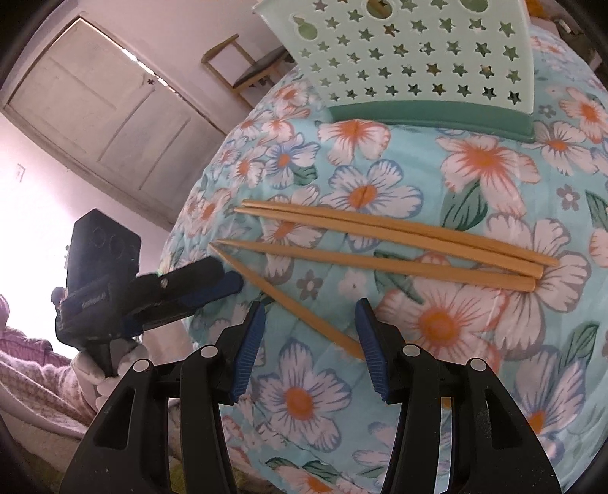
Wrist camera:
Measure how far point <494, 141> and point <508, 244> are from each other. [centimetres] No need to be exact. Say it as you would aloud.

seven centimetres

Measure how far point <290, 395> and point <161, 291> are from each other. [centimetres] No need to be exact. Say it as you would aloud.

ten centimetres

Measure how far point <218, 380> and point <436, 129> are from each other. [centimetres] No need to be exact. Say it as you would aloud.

nineteen centimetres

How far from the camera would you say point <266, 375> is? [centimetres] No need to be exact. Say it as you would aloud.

fourteen centimetres

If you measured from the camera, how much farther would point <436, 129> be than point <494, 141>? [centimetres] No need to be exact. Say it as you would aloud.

three centimetres

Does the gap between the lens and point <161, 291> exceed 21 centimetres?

no

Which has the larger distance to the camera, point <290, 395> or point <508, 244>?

point <290, 395>

